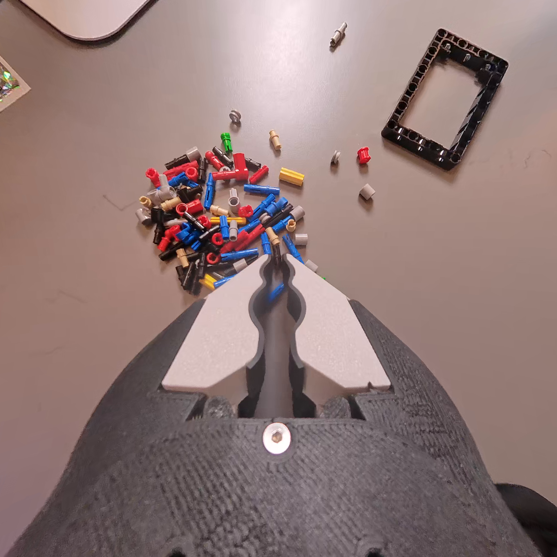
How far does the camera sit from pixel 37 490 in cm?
13.8

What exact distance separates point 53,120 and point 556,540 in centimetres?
39.4

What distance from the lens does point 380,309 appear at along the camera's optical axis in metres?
0.15

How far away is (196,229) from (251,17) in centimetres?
16.6

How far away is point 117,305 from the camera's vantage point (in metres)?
0.15

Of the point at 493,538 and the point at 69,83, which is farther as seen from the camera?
the point at 69,83

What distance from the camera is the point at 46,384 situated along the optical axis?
144mm

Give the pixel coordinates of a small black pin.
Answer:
(276, 250)

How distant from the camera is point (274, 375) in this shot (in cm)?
14.9

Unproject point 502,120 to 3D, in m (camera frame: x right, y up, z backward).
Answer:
(0.162, 0.115, -0.169)

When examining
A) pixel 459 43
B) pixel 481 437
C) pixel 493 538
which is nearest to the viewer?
pixel 493 538

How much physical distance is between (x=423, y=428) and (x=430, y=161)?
6.96 inches

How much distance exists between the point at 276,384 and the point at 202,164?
0.15m

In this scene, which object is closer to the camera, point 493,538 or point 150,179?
point 493,538

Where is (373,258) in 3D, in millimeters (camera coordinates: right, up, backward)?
(64, 14, -158)

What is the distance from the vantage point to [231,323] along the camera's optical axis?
0.277 feet

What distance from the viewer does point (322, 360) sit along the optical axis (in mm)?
72

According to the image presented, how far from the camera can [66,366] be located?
146 mm
